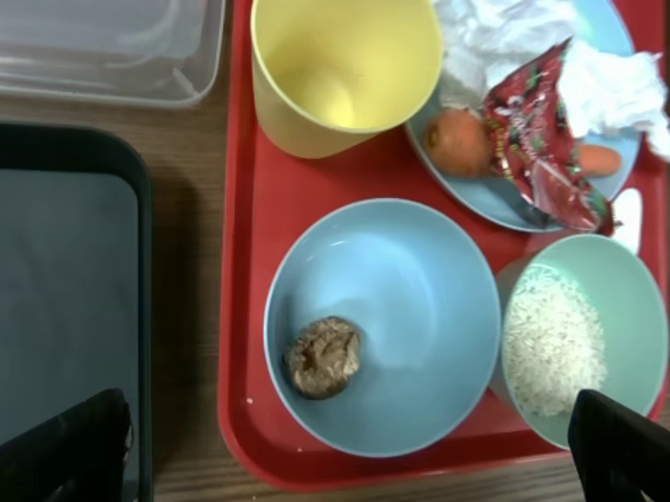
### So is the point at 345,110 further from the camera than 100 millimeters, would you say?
Yes.

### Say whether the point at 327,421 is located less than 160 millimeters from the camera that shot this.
No.

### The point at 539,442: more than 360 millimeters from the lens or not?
No.

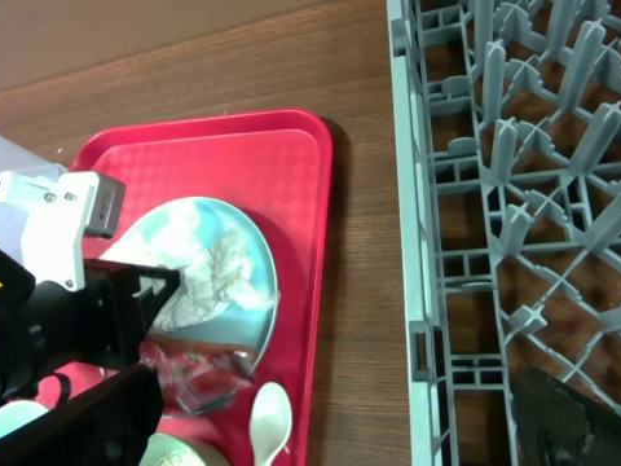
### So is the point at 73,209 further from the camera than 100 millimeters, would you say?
Yes.

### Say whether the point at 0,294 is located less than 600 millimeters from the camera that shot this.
Yes.

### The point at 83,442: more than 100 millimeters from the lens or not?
No.

